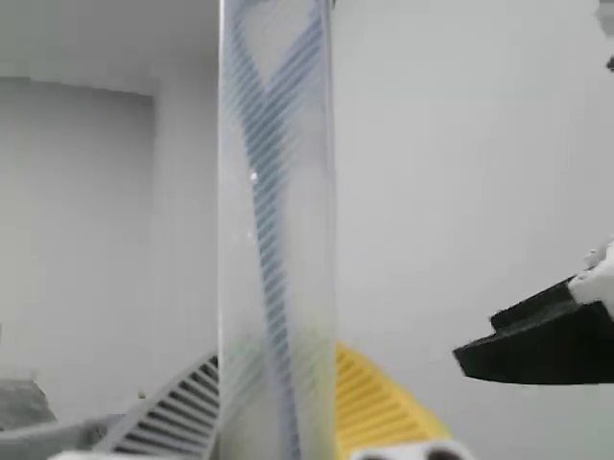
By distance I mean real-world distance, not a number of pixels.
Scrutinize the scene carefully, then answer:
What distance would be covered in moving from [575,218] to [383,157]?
441 millimetres

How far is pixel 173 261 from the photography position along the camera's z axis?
4.819 feet

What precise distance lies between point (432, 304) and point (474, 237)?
161mm

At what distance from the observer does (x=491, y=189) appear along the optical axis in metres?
0.731

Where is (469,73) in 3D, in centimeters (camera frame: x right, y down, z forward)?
(30.9, -27.3, 78.1)

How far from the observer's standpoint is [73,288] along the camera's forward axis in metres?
1.435

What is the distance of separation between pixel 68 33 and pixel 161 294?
0.840 metres

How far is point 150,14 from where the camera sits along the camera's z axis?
1.199 meters

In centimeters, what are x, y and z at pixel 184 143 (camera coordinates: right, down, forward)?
(-37.9, -28.2, 148.6)

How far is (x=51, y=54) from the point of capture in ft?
4.301

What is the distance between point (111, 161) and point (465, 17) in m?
1.187

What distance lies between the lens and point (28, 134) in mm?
1429

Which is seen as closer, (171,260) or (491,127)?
(491,127)

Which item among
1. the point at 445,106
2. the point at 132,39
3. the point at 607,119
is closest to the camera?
the point at 607,119

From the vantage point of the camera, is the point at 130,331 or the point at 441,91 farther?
the point at 130,331

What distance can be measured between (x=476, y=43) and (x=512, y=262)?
38.7 centimetres

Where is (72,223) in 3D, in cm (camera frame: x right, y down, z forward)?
(-74.0, -0.8, 145.0)

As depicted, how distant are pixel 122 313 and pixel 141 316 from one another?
62 millimetres

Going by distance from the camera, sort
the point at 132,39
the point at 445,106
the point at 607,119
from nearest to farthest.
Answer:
the point at 607,119
the point at 445,106
the point at 132,39

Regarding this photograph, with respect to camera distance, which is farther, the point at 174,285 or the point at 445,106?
the point at 174,285

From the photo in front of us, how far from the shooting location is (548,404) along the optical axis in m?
0.643

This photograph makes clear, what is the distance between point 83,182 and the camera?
57.89 inches

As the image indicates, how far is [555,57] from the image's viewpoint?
64.2 centimetres
